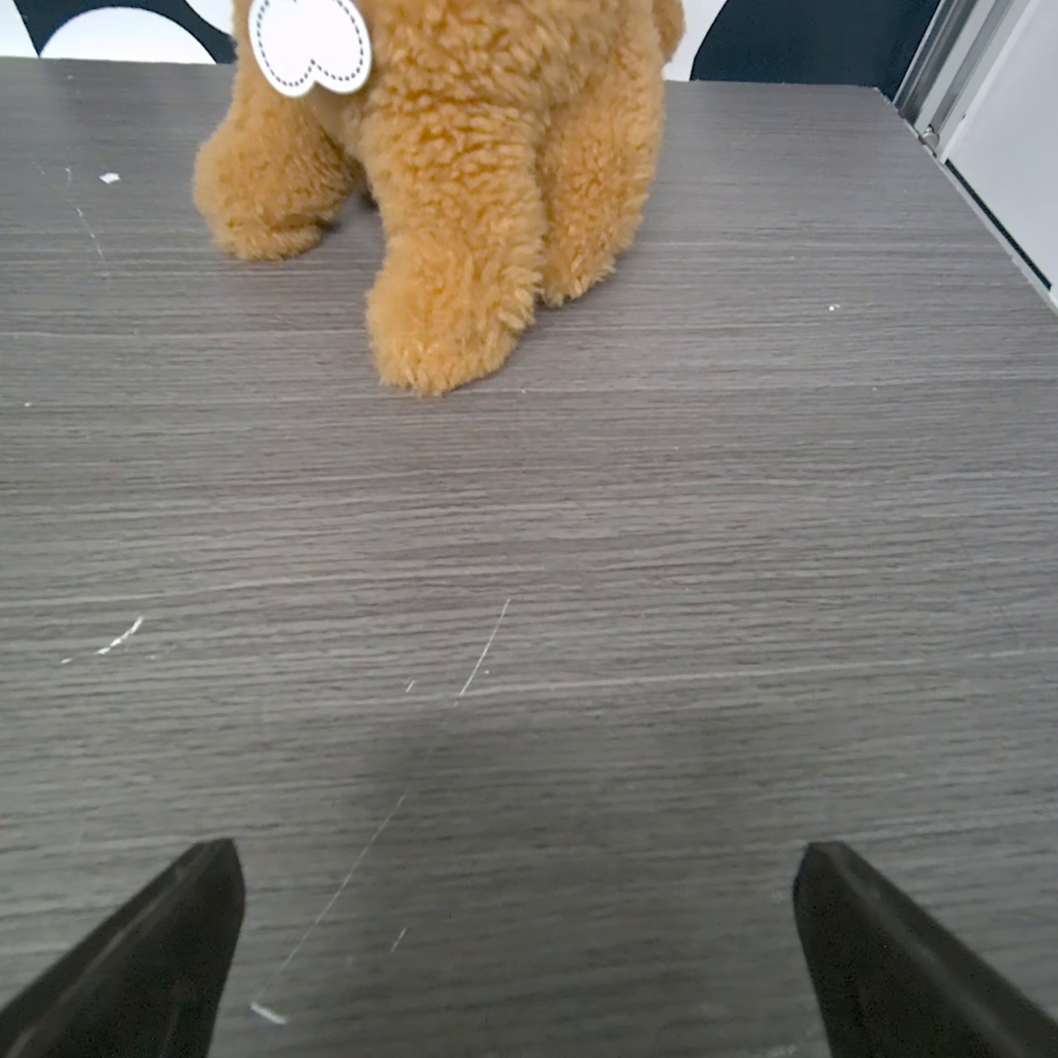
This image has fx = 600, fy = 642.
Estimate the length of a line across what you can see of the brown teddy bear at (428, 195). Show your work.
Real size: about 16.6 cm
Edge pixels: (194, 195), (648, 195)
Apparent size = 648 - 194 = 454 px
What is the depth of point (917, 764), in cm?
14.7
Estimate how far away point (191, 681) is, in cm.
14.5
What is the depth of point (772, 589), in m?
0.170
